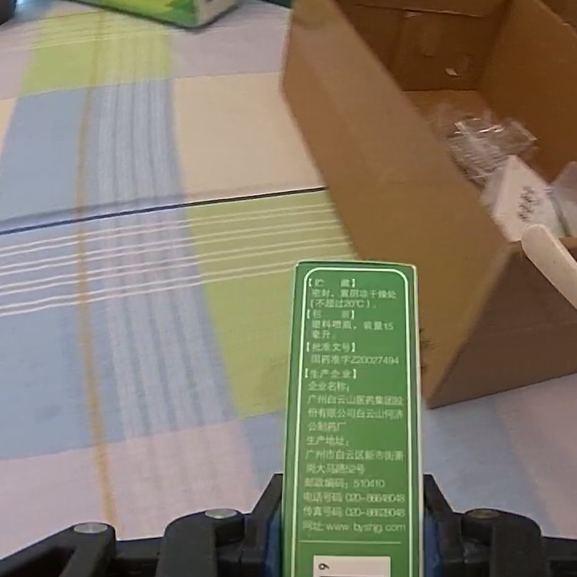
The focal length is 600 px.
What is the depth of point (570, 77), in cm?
44.5
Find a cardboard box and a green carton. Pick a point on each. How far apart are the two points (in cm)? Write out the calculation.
Cardboard box: at (524, 337), depth ≈ 30.2 cm
Green carton: at (351, 485), depth ≈ 12.0 cm
Gap across the image ≈ 9.4 cm
Depth gap = 30.2 − 12.0 = 18.2 cm
Distance = √(gap across the image² + depth gap²) = √(9.4² + 18.2²) = 20.5 cm
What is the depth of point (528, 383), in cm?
35.9
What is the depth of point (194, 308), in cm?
35.1
